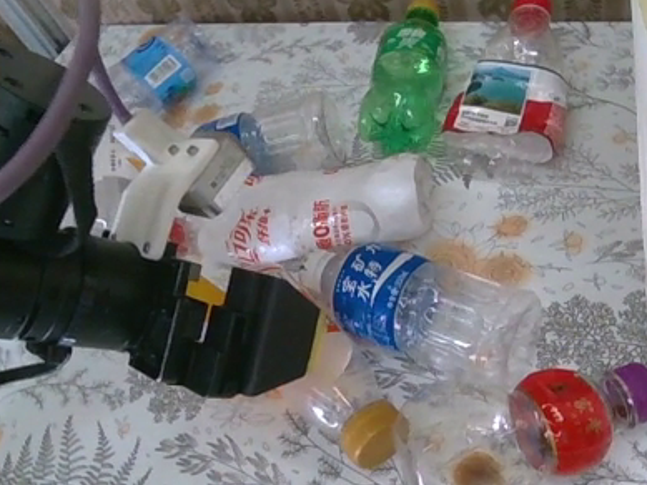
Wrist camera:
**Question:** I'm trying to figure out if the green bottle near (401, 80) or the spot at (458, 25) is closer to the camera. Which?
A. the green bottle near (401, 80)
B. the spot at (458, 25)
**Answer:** A. the green bottle near (401, 80)

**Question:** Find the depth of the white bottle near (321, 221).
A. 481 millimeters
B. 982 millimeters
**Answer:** A. 481 millimeters

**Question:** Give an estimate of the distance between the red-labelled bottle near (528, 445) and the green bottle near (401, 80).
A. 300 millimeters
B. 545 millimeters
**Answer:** A. 300 millimeters

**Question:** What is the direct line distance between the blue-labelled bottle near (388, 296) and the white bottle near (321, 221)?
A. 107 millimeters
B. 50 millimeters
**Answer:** A. 107 millimeters

